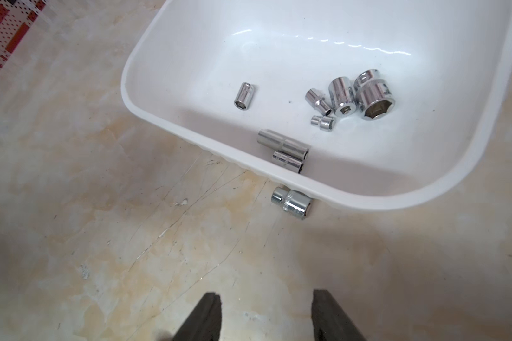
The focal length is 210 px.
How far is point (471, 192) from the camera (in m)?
0.146
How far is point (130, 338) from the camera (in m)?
0.178
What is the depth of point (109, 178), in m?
0.240
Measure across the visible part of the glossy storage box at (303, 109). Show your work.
Real size ≈ 22.0 cm
Edge pixels: (128, 109), (500, 109)
Size in the image = 500 - 128 = 372 px
